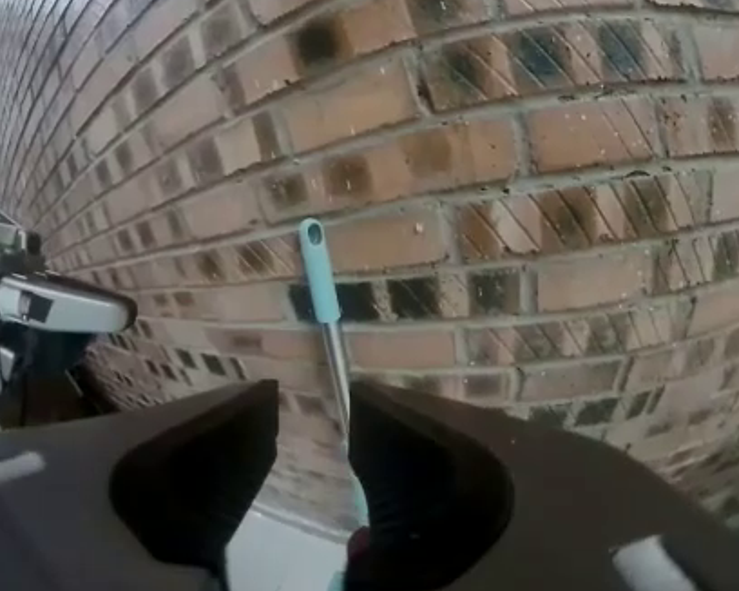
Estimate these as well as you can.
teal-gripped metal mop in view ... Yes
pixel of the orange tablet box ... Not visible
